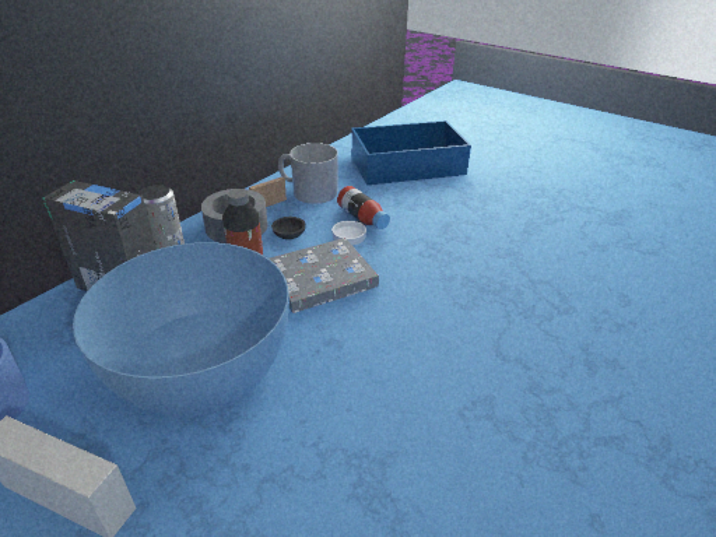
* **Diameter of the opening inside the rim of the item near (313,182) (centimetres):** 8.8
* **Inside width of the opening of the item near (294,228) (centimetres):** 5.0
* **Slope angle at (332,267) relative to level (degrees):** 0
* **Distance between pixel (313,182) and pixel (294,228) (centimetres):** 10.9
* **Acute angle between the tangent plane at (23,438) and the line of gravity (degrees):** 90
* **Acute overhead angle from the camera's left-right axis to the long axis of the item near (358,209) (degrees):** 53
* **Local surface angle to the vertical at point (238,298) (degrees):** 25
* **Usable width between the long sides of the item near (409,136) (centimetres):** 13.1
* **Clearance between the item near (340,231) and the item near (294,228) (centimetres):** 4.7
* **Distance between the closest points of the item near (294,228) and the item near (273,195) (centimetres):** 7.4
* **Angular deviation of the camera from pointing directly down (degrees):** 53
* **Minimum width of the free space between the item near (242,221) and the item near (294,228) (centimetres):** 4.8
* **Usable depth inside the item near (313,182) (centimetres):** 8.4
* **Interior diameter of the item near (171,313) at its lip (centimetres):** 24.1
